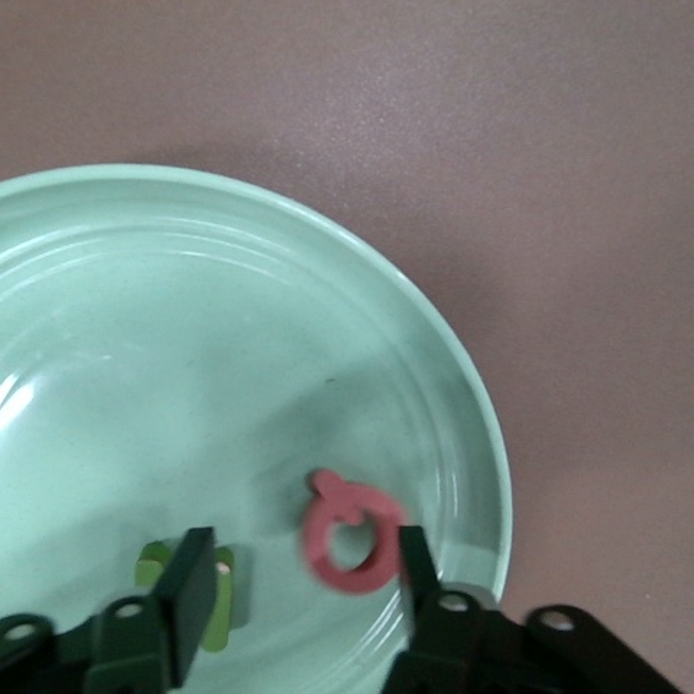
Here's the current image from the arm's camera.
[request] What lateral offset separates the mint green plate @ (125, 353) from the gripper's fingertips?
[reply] left 5.2 centimetres
